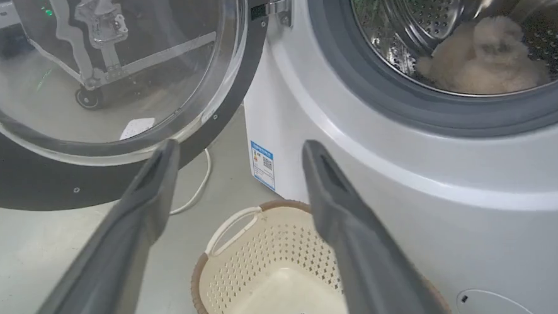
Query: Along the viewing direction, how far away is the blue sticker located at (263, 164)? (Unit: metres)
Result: 0.691 metres
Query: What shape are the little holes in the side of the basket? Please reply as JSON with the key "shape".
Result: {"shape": "round"}
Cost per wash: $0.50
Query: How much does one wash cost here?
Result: One wash costs $0.50.
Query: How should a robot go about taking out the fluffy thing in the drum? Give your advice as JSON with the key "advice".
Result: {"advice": "Reach in through the opening, pinch the soft item gently, and lift it out without scraping the metal rim."}
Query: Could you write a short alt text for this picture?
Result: A gripper reaches over a plastic basket in front of an open washing machine with a fluffy item in its drum.
